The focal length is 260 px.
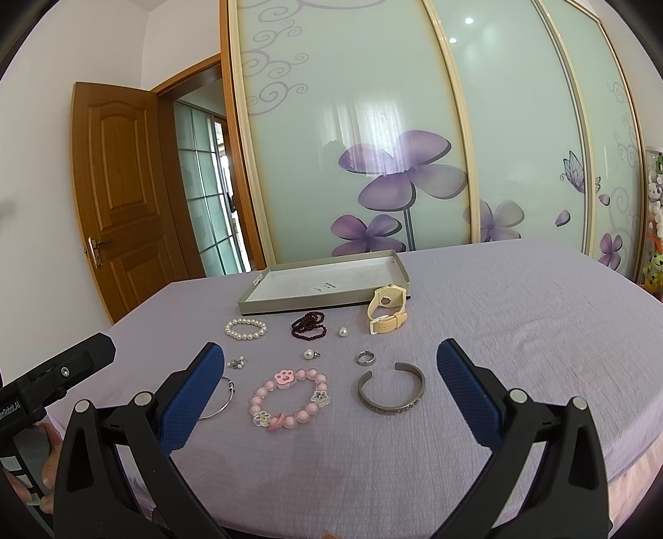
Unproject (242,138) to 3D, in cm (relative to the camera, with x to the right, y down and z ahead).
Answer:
(-34.0, -49.8, 84.6)

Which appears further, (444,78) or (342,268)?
(444,78)

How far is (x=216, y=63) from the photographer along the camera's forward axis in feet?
4.122

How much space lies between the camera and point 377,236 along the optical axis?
95.7 centimetres

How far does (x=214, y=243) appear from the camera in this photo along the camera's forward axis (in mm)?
2450

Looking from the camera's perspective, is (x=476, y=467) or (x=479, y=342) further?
(x=479, y=342)

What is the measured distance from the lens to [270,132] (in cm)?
85.0

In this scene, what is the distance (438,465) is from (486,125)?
110.0cm

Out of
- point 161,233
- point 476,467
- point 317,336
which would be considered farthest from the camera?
point 161,233

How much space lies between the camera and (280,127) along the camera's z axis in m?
0.840

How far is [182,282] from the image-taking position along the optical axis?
0.698 m

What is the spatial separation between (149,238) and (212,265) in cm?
99.9

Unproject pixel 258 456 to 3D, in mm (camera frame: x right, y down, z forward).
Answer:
(-63, 163, 173)

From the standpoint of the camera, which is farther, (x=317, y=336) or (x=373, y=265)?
(x=373, y=265)

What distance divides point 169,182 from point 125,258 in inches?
29.66

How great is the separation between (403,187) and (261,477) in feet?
3.038

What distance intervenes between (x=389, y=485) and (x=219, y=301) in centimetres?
48.9

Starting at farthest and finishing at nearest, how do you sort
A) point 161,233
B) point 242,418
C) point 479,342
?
point 161,233 → point 479,342 → point 242,418

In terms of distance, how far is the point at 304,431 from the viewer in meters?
0.198

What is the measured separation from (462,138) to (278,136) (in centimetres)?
69.8

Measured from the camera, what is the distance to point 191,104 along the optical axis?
1.990 meters

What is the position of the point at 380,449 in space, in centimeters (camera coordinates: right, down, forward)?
(4.0, 14.6, 16.8)

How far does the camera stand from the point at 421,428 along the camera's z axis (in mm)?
179
